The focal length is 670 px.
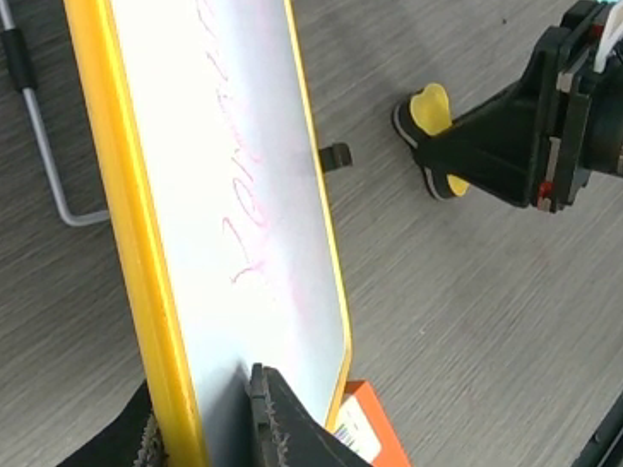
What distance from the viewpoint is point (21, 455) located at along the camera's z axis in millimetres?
275

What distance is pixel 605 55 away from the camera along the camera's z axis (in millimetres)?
345

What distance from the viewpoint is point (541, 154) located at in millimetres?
384

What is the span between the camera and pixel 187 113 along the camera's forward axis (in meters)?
0.14

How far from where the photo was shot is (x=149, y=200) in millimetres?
109

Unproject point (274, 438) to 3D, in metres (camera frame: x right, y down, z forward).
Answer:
(-0.006, 0.031, 0.100)

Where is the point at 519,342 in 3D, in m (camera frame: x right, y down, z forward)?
(0.150, 0.081, 0.505)

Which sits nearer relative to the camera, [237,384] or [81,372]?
[237,384]

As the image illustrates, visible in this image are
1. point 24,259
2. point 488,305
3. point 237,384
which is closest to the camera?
point 237,384

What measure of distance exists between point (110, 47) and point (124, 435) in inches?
2.42

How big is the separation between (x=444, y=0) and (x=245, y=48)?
32.2 centimetres

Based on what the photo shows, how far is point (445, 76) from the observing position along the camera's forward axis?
490mm

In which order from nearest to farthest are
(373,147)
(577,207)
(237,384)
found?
(237,384), (373,147), (577,207)

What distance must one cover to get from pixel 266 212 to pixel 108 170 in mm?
94

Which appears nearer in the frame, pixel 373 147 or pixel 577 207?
pixel 373 147

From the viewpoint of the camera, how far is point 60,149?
308 mm

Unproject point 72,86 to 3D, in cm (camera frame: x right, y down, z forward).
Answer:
(-11.4, -7.0, 31.6)

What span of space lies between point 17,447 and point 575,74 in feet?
1.02

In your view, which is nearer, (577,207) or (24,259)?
(24,259)

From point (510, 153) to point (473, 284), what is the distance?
0.11 meters

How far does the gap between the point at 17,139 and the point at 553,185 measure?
0.915 feet

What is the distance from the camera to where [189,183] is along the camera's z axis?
0.13m

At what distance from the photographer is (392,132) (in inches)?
17.68
